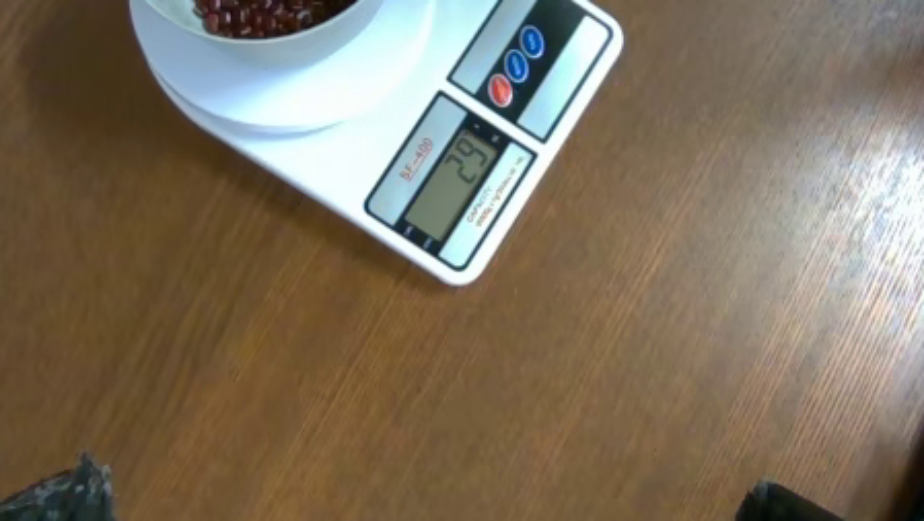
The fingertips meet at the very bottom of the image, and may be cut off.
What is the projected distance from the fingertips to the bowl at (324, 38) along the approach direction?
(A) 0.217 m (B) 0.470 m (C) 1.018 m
A
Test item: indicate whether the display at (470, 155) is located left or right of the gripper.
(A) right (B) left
A
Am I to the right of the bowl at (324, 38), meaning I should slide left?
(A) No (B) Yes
B
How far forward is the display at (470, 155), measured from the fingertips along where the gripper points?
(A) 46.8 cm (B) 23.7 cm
B
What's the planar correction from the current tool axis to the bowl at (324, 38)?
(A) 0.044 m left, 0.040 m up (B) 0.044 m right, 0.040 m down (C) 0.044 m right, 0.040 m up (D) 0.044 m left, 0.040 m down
A
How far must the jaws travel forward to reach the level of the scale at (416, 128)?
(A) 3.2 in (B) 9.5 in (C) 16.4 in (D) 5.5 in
B
